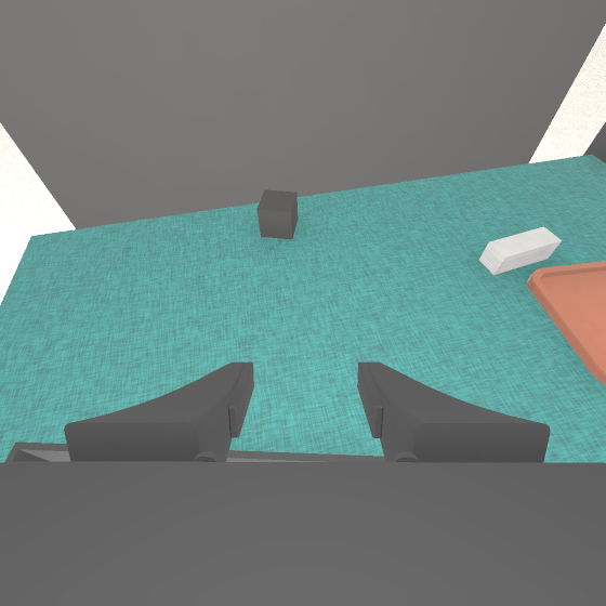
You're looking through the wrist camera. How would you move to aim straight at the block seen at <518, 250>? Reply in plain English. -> The planar move that aligns the end effector with the block seen at <518, 250> is 0.221 metres to the right and 0.018 metres up.
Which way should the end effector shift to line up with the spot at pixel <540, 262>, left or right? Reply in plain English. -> Aligning the TCP with the spot at pixel <540, 262> requires a shift to the right.
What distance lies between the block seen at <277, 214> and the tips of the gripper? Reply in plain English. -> Measured at the fingertips, my distance to the block seen at <277, 214> is 0.287 metres.
